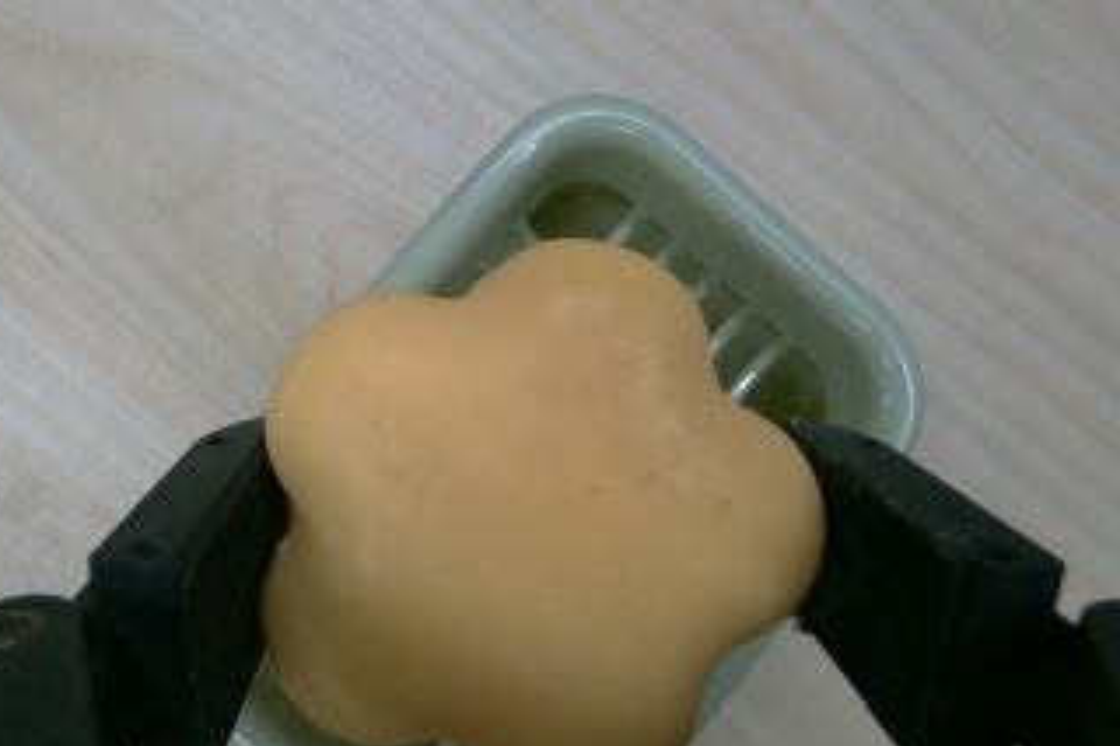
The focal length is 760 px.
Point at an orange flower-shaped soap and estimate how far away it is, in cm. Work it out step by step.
Pixel: (554, 516)
Edges: (297, 519), (822, 530)
Apparent size = √((822 − 297)² + (530 − 519)²) = 525 px
Physical size ≈ 5.6 cm
Distance = focal length × physical size ÷ apparent size = 760 × 5.6 ÷ 525 = 8.1 cm
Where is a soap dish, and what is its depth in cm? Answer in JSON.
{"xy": [596, 173], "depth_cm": 13.3}
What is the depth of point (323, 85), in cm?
15.4
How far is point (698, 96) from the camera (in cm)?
15.9
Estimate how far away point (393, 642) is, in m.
0.074
